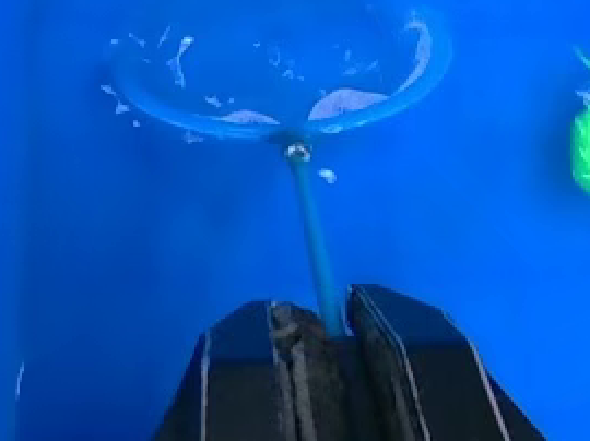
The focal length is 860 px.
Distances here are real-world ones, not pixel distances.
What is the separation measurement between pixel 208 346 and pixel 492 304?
4.43 inches

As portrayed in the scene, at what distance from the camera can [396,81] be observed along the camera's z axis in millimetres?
182

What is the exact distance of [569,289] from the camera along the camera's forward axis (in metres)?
0.18

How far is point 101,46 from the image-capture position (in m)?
0.18

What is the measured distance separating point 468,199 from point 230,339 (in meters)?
0.12

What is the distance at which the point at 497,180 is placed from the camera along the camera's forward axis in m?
0.19

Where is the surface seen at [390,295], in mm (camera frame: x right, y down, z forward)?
(9, 7, 84)

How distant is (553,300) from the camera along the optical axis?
18.0 cm

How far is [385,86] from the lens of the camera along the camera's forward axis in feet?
0.59

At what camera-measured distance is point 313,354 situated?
0.08 meters

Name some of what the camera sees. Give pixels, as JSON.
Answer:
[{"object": "net hoop", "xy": [280, 53]}]

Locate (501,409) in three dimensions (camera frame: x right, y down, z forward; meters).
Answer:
(0.016, 0.015, 0.068)

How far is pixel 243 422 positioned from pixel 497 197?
0.13 metres

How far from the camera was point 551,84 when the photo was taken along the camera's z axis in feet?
0.65

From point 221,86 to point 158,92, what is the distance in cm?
1.3
